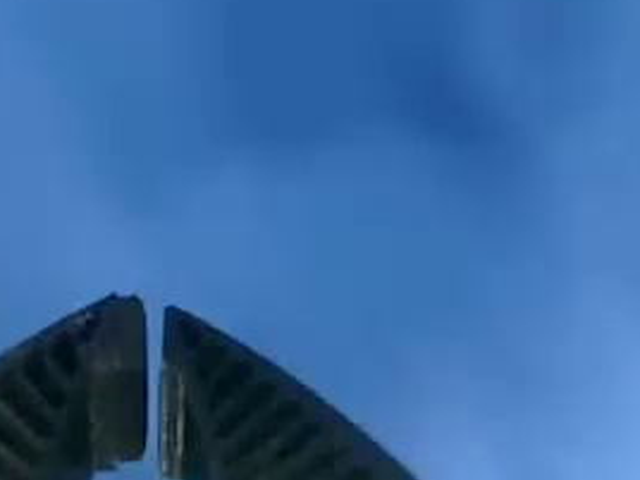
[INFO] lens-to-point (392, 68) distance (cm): 15.3
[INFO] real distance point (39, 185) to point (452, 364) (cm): 7.1
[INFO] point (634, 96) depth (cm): 15.8
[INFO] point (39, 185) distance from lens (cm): 15.6
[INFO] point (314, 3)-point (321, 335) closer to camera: point (314, 3)
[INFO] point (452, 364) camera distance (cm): 17.7
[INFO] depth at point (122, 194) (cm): 15.8
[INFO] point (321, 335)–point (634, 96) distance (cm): 5.9
